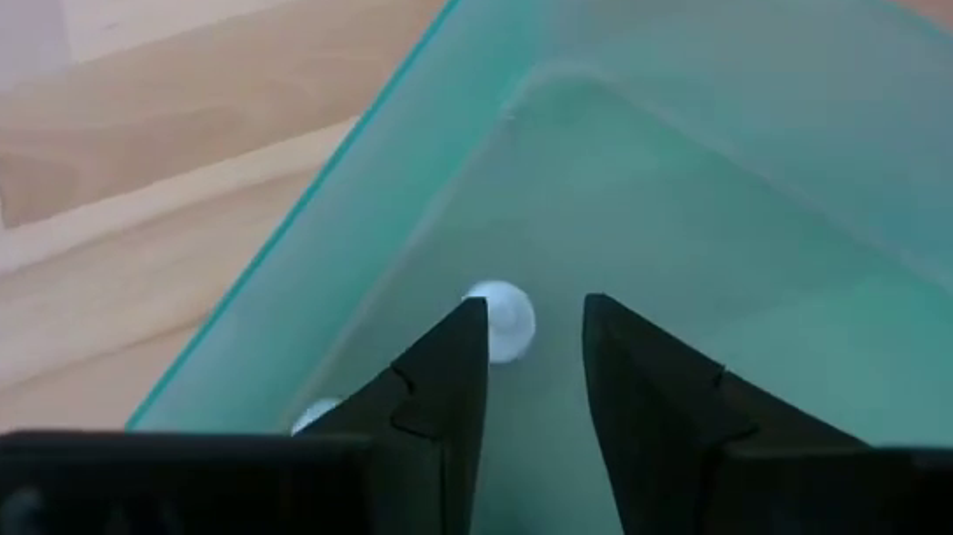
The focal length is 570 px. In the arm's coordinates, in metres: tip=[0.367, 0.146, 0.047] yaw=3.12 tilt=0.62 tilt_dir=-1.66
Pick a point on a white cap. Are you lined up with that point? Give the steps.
White cap: pixel (506, 299)
Going straight down, the gripper lands at: (495, 342)
Error right in the image ≈ 0.004 m
Error up in the image ≈ 0.012 m
Image right, in the arm's axes = (cos(yaw), sin(yaw)) = (cos(3.12), sin(3.12)) = (-1.000, 0.022)
Image up, in the arm's axes = (-sin(yaw), cos(yaw)) = (-0.022, -1.000)
Move = error right * image right + error up * image up = 0.004 * (-1.000, 0.022) + 0.012 * (-0.022, -1.000) = (-0.004, -0.012) m
Goal = tip + move = (0.367, 0.146) + (-0.004, -0.012) = (0.363, 0.134) m
Distance to move = sqrt((-0.004)^2 + (-0.012)^2) = 0.013 m
Lined up (within 0.02 m)? 0.013 < 0.02, so yes
